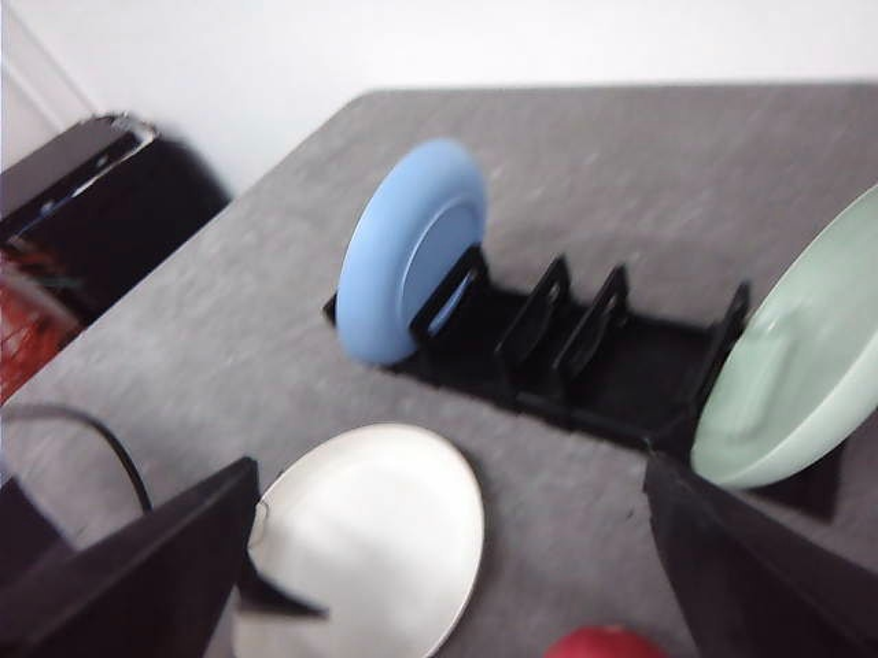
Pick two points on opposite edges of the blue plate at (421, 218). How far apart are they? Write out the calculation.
True size ~ 18.3 cm
Edges: (346, 351), (466, 152)
Apparent size = sqrt((466 - 346)**2 + (351 - 152)**2) = 232 px
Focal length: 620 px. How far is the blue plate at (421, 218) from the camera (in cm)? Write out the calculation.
Depth = focal length * true size / apparent size = 620 * 18.3 / 232 = 48.9 cm
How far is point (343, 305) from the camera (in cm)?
44.3
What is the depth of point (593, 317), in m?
0.447
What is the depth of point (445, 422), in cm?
51.8
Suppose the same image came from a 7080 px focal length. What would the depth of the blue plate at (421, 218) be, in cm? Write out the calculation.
Depth = focal length * true size / apparent size = 7080 * 18.3 / 232 = 558.5 cm
